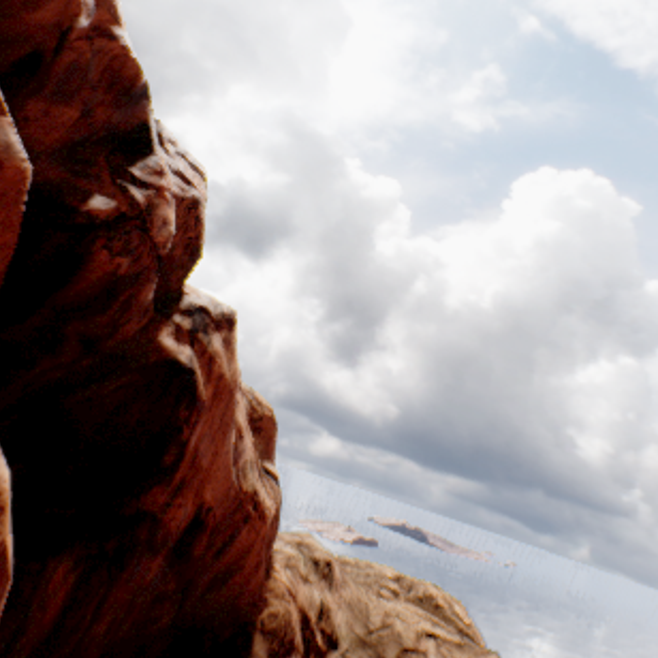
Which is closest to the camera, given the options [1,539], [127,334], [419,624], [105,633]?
[1,539]

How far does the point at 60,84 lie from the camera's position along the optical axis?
8.27 meters

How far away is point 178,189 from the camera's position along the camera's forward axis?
12068 mm

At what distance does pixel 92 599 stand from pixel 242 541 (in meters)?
4.28

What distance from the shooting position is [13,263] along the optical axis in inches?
331

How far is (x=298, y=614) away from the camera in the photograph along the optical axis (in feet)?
56.1

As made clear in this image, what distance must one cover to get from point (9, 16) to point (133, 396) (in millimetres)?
5437

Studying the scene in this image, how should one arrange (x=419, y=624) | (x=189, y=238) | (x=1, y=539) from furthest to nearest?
1. (x=419, y=624)
2. (x=189, y=238)
3. (x=1, y=539)

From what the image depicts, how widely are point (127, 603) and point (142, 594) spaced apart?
22.6 inches

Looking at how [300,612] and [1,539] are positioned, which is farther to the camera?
[300,612]

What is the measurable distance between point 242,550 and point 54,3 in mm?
10675

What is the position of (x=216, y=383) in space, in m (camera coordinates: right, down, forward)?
(-1.88, 0.79, 12.17)

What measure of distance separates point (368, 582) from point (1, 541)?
61.7 ft

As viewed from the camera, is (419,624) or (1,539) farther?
(419,624)

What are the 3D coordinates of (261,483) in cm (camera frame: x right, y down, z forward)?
(-147, 328, 1658)

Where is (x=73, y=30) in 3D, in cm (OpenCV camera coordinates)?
(-301, -355, 765)

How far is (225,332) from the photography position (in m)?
13.3

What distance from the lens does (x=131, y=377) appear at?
10.4 metres

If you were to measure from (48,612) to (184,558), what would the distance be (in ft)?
12.8

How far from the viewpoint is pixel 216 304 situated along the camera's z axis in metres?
13.6

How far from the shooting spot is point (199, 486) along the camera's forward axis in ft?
41.6

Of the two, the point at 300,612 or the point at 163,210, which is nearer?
the point at 163,210

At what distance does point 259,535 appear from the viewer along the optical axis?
604 inches
